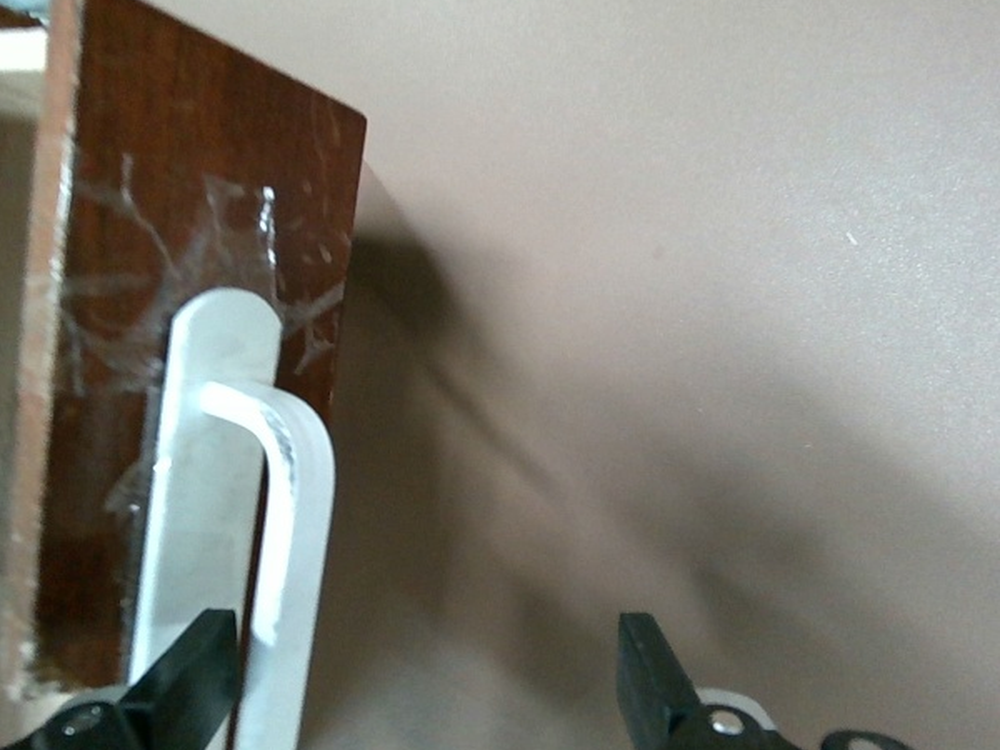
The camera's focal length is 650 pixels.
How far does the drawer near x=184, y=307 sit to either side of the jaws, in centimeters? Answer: The left-right offset of the drawer near x=184, y=307 with respect to the end effector is 5.9 cm left.
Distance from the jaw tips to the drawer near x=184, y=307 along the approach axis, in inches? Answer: The approach depth from the fingertips to the drawer near x=184, y=307 is about 0.3 in.
